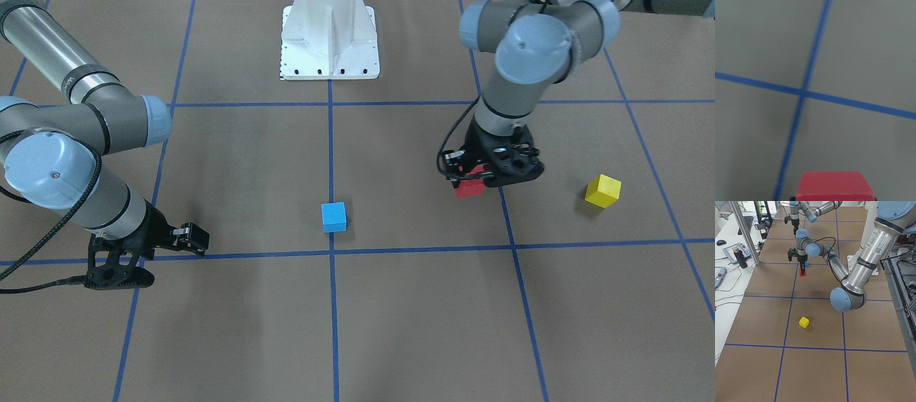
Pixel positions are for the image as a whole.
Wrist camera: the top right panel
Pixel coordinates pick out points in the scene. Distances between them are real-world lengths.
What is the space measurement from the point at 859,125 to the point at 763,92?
0.500ft

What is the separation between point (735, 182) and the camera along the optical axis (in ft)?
0.950

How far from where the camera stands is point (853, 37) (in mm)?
294

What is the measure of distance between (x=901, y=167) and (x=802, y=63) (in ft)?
0.697

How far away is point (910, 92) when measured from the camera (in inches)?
11.20

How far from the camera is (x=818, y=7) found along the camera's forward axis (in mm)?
299

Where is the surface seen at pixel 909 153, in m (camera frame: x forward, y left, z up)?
(0.279, -0.136, -0.077)

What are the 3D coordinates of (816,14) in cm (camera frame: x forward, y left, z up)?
(29.8, -0.2, 13.3)

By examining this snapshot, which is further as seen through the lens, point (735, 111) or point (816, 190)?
point (735, 111)

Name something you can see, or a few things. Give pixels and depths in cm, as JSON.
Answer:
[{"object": "red block", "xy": [832, 185], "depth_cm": 13.6}]

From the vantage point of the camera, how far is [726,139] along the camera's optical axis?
0.294m

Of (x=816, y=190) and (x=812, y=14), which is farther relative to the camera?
(x=812, y=14)

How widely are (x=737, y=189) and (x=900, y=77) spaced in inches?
11.56

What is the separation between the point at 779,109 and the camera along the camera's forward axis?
0.960ft

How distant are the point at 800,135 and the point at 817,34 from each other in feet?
0.505

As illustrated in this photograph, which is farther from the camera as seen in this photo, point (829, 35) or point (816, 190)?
point (829, 35)

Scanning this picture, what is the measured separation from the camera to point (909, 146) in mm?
280

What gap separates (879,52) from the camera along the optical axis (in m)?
0.290
